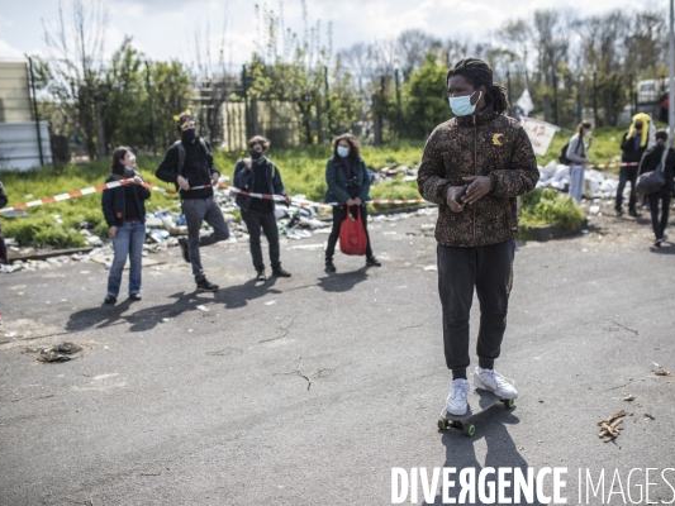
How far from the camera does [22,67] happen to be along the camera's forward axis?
694 inches

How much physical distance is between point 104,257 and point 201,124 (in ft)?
33.7

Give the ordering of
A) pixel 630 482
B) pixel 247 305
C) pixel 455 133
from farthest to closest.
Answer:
pixel 247 305 > pixel 455 133 > pixel 630 482

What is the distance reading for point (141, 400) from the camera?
5.05 meters

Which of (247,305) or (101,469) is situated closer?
(101,469)

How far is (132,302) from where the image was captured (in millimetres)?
8262

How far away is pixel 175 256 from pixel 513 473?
8560 mm

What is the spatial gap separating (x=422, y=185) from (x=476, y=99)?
2.07ft

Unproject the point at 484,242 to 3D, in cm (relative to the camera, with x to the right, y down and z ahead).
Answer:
(93, -7, 419)

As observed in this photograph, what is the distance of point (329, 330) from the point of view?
6723 millimetres

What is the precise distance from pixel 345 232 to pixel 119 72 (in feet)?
41.1

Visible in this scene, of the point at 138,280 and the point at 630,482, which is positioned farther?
the point at 138,280

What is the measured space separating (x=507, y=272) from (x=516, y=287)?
4.05 m

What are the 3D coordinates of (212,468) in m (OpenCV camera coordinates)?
(-0.73, 1.26, 3.89)

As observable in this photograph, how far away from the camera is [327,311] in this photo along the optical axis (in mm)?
7477

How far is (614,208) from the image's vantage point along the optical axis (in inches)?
572

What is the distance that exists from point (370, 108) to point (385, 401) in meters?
20.6

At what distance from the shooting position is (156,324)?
7244 mm

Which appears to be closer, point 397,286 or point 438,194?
point 438,194

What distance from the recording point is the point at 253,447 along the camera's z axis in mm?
4143

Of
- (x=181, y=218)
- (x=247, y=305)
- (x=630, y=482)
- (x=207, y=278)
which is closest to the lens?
(x=630, y=482)

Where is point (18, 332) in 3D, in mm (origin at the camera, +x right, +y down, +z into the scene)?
(-3412, 846, 7138)

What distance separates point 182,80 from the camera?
20.0 meters
